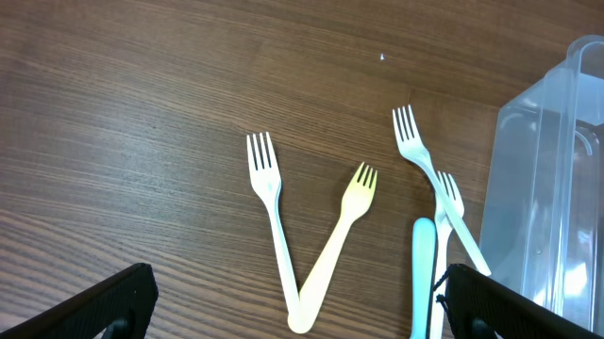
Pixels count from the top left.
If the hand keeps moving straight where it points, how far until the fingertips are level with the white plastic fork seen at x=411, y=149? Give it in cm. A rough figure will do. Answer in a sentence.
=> Only counting the approach direction, the white plastic fork seen at x=411, y=149 is forward of the fingertip plane by 21cm.
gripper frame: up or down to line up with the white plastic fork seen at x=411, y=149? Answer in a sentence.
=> To aim directly at the white plastic fork seen at x=411, y=149, the end effector must shift, in its own frame, down.
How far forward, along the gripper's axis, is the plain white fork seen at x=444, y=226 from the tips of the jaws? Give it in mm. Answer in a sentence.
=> Looking down the gripper's axis, the fingertips are behind the plain white fork seen at x=444, y=226 by 157mm.
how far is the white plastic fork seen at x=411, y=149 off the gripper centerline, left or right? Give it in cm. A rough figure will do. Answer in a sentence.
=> The horizontal offset in the image from the tool tip to the white plastic fork seen at x=411, y=149 is 11cm to the right.
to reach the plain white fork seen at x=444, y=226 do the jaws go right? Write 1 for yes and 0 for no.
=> 1
